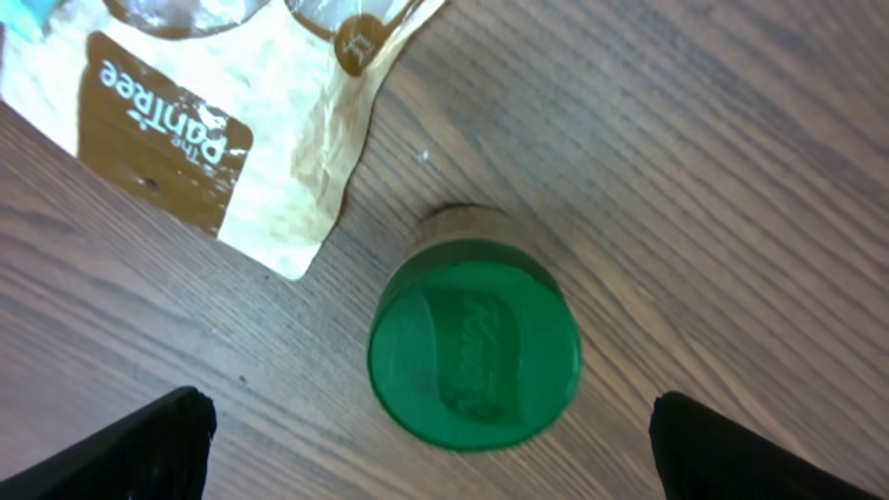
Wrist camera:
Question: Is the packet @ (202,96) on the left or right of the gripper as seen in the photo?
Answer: left

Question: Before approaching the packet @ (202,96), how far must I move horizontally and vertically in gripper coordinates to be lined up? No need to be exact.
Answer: left by 9 cm and up by 5 cm

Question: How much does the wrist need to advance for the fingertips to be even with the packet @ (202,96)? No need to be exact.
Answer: around 11 cm

